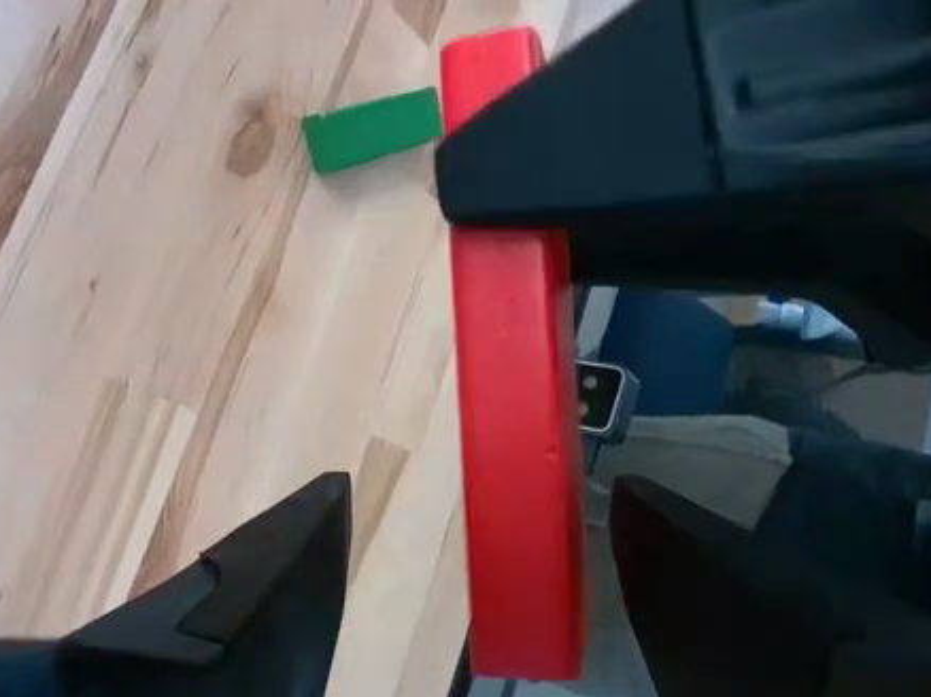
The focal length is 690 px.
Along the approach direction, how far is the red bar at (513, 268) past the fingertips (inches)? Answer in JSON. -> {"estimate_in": 0.3}
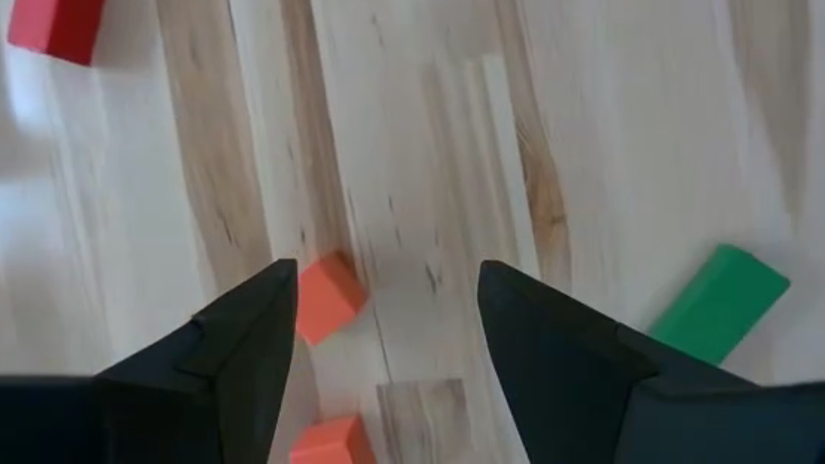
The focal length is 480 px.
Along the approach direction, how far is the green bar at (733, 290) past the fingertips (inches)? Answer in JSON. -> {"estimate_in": 2.9}
